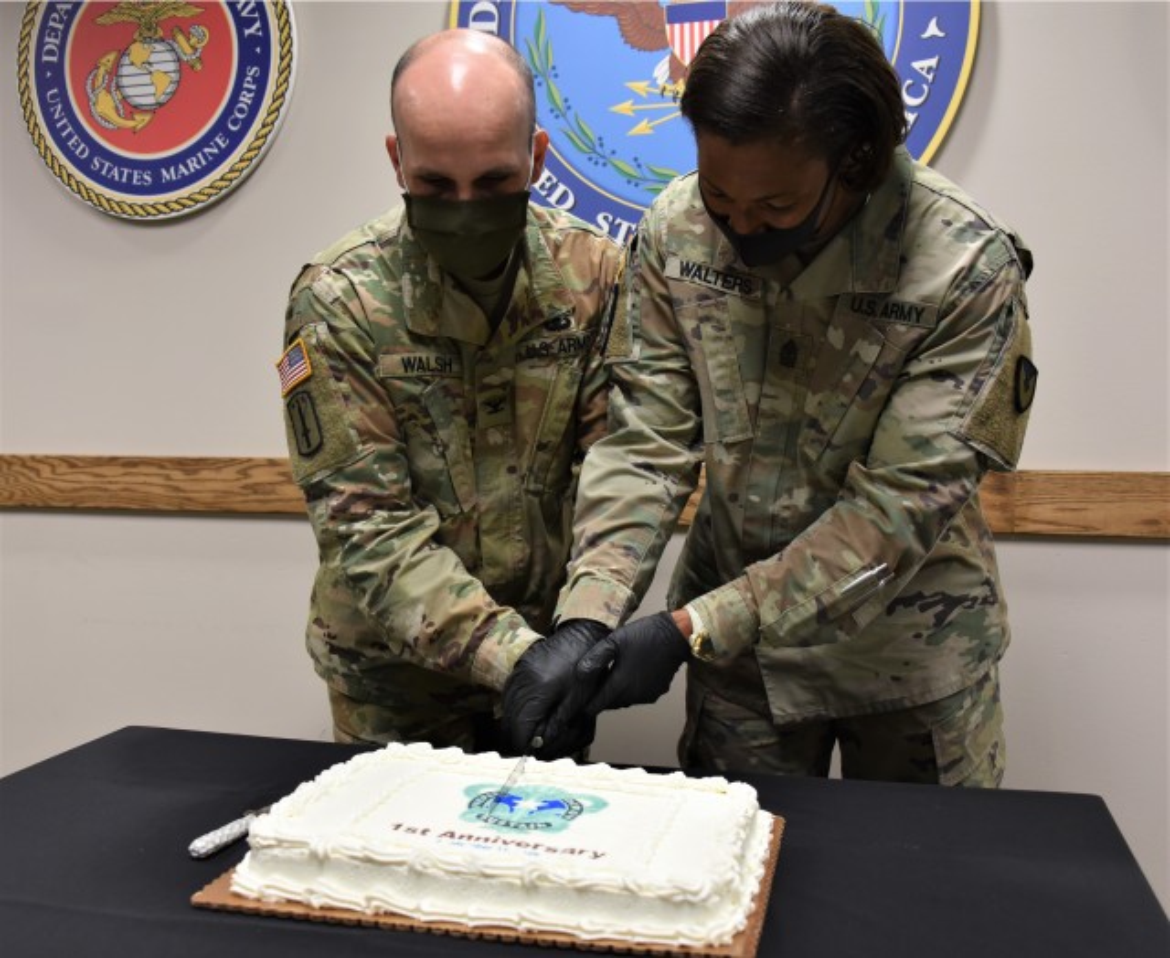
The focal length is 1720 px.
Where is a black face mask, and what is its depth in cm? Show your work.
Location: (772, 234)
Opposite edges: (728, 242), (819, 223)
Apparent size = √((819 − 728)² + (242 − 223)²) = 93 px
Real size ≈ 9.7 cm
Distance = focal length × real size / apparent size = 1720 × 9.7 / 93 = 179.4 cm
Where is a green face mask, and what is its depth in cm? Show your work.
Location: (468, 231)
Opposite edges: (410, 227), (523, 231)
Apparent size = √((523 − 410)² + (231 − 227)²) = 113 px
Real size ≈ 12.6 cm
Distance = focal length × real size / apparent size = 1720 × 12.6 / 113 = 191.8 cm
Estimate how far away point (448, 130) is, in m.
1.85
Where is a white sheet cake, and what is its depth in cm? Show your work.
Location: (518, 847)
Opposite edges: (251, 832), (766, 858)
Apparent size = √((766 − 251)² + (858 − 832)²) = 516 px
Real size ≈ 46.3 cm
Distance = focal length × real size / apparent size = 1720 × 46.3 / 516 = 154.3 cm
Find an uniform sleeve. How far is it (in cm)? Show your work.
Location: (381, 498)
Opposite edges: (293, 289), (461, 677)
Apparent size = √((461 − 293)² + (677 − 289)²) = 423 px
Real size ≈ 47.8 cm
Distance = focal length × real size / apparent size = 1720 × 47.8 / 423 = 194.4 cm
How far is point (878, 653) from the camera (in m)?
1.93
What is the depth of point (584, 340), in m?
2.05
